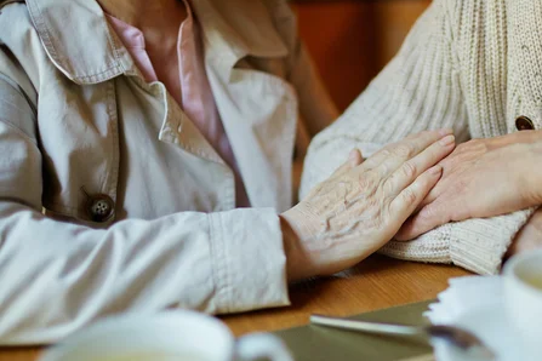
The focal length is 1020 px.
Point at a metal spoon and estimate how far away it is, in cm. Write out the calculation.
Position in the image: (408, 330)
Opposite edges: (311, 317), (492, 351)
Span in the image = √((492 − 311)² + (351 − 317)²) = 184 px
Actual span ≈ 10.7 cm
Depth = focal length × actual span / span in the image = 1020 × 10.7 / 184 = 59.3 cm
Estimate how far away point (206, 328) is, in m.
0.53
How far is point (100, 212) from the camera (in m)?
0.84
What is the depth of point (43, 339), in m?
0.66
